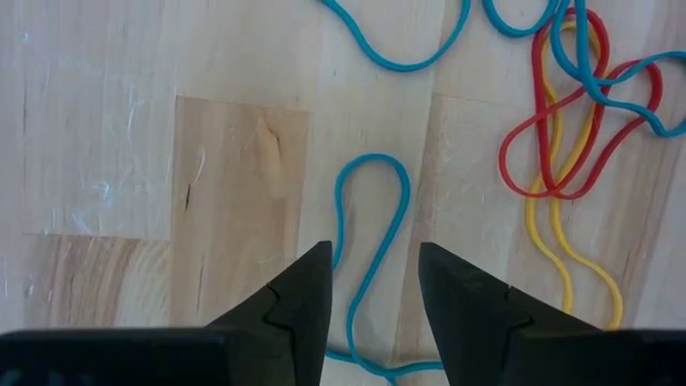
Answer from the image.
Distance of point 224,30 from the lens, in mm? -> 109 mm
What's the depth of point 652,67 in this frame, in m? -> 0.142 m
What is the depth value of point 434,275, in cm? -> 9.1 cm
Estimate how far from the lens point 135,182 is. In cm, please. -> 11.2 cm
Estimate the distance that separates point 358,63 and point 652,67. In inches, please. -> 4.9 in
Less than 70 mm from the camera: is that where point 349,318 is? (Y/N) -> N
